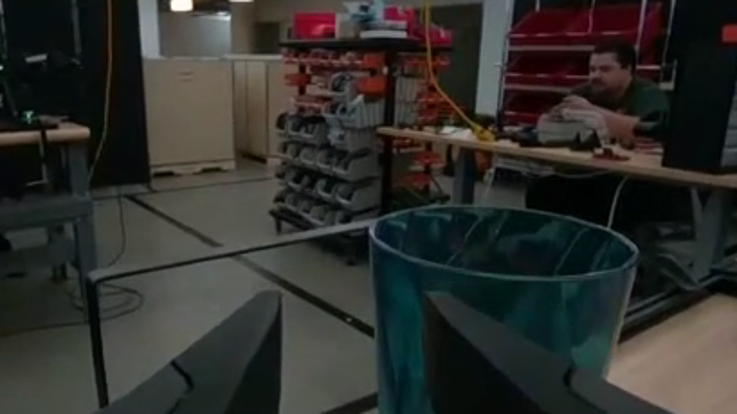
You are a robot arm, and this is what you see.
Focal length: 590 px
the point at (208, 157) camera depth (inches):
183
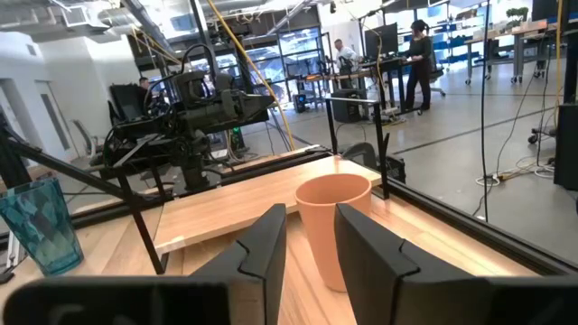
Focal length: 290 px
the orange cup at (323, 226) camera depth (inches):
12
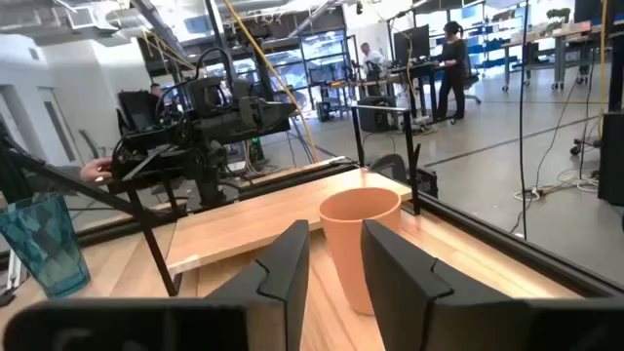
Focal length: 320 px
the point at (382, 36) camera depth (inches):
192
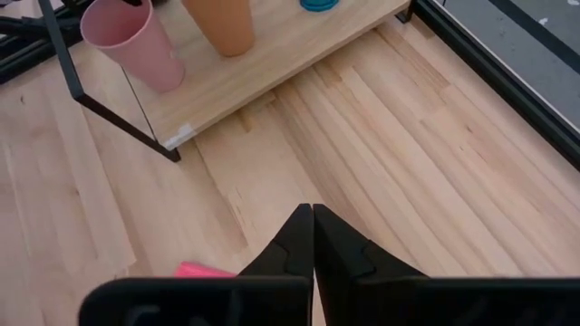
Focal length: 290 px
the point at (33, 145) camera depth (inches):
18
